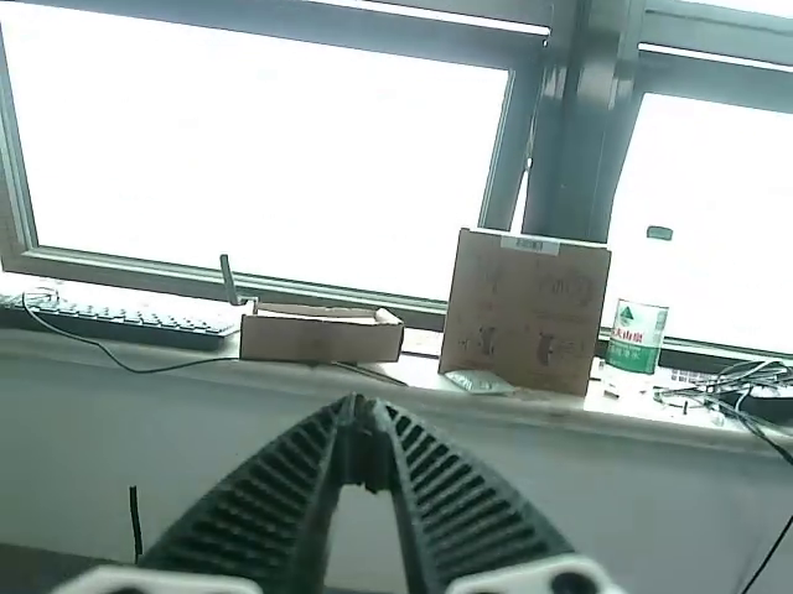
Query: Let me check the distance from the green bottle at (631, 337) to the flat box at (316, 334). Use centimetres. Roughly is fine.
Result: Roughly 41 cm.
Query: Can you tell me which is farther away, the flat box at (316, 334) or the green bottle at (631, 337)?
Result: The green bottle.
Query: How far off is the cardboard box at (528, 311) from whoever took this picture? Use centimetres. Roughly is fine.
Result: Roughly 64 cm.
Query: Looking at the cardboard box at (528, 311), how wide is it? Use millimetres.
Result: Roughly 173 mm.
